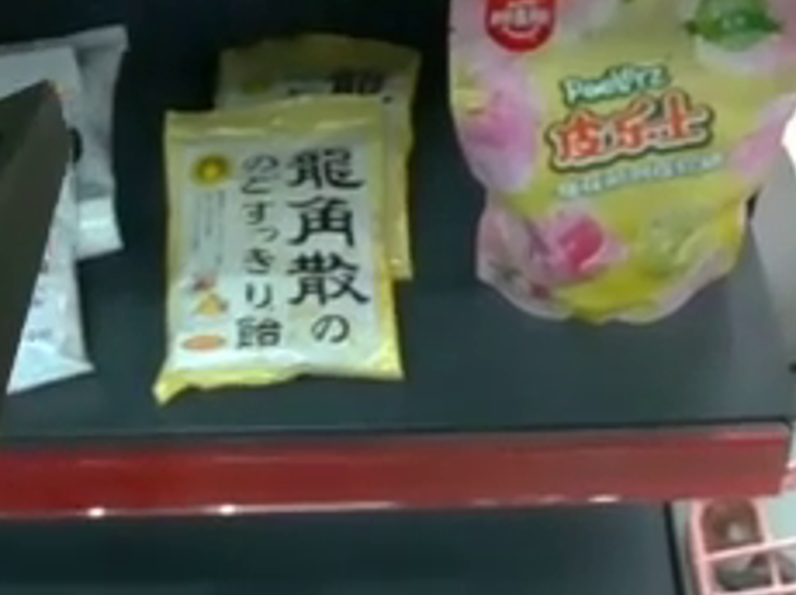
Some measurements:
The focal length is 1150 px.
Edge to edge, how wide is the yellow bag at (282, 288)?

11.7 centimeters.

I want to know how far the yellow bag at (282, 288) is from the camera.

62.4 centimeters.

